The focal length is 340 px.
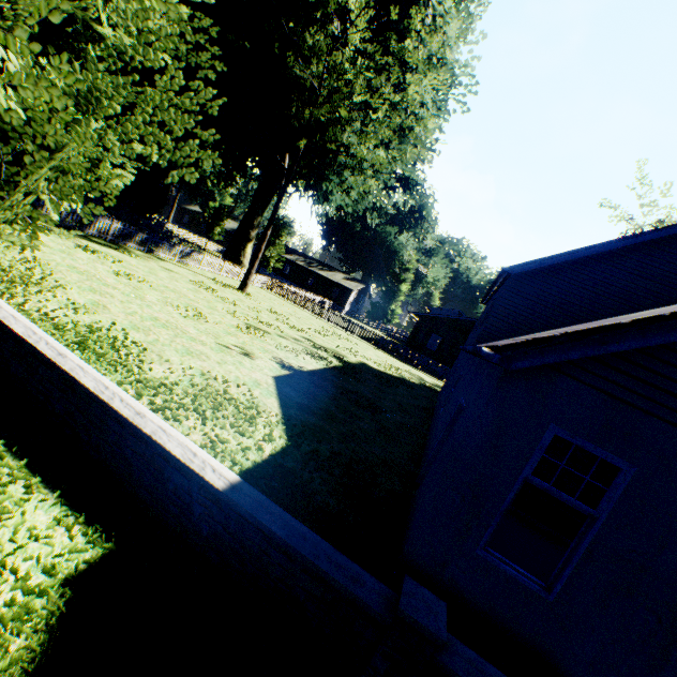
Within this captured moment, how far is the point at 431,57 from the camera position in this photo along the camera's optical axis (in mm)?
24979

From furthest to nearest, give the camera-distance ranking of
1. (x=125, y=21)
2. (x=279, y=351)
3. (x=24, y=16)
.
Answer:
(x=279, y=351) > (x=125, y=21) > (x=24, y=16)

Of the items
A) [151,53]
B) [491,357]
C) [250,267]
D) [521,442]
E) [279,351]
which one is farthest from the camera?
[250,267]

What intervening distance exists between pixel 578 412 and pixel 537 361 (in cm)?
96

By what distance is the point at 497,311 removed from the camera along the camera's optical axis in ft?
45.6

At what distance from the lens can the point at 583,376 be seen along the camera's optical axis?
174 inches

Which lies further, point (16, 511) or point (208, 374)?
point (208, 374)

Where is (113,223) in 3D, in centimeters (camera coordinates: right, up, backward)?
(-1268, 648, -1922)

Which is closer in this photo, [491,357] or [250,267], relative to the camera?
[491,357]

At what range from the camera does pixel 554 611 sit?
176 inches

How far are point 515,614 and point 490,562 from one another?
0.69 metres

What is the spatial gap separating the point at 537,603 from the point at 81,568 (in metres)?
5.32

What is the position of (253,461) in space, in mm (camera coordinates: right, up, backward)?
(-1432, -2053, -5752)

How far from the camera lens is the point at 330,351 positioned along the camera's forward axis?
19.1 metres

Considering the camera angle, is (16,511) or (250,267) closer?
(16,511)

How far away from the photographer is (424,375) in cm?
2931

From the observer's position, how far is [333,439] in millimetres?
8157

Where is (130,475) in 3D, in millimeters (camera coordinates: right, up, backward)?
(-2473, -1617, -4066)

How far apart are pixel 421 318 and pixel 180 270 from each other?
23.9 metres

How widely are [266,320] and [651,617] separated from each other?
56.7 ft

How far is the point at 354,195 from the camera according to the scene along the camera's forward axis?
27413 millimetres

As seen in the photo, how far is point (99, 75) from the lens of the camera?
121 inches

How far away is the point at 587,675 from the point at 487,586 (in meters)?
1.43
